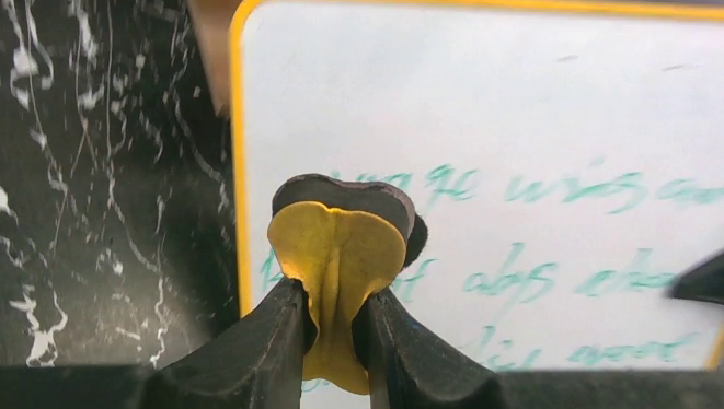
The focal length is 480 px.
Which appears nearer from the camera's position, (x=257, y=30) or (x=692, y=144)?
(x=257, y=30)

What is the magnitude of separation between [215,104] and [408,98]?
8.14 inches

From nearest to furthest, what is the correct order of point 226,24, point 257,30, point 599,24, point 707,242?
point 257,30 → point 599,24 → point 707,242 → point 226,24

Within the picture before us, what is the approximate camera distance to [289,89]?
0.24 meters

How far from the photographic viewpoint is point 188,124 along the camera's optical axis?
37.9 cm

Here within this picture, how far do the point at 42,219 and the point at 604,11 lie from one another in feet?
1.16

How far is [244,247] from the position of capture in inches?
10.40

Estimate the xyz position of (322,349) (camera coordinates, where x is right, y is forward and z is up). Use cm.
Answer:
(-1.1, 12.9, -4.0)

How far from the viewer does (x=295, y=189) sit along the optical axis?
4.77 inches

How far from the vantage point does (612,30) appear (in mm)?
257

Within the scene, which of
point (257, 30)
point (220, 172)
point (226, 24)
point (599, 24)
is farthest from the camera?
point (226, 24)

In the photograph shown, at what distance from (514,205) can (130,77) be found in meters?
0.30

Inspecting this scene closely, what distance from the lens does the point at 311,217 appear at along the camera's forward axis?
0.12 m

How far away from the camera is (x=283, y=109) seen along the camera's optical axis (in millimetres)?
242

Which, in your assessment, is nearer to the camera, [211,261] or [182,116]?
[211,261]

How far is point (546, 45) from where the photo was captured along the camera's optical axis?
0.25 meters

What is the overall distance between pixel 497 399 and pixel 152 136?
0.37 meters

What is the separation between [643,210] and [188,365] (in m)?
0.30

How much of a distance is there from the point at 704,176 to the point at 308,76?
9.77 inches

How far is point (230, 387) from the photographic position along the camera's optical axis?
0.203ft

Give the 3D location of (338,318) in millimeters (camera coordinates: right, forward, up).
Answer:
(-6, 125, -31)

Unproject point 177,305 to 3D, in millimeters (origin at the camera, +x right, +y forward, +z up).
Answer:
(-129, 322, -71)

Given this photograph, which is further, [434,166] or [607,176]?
[607,176]
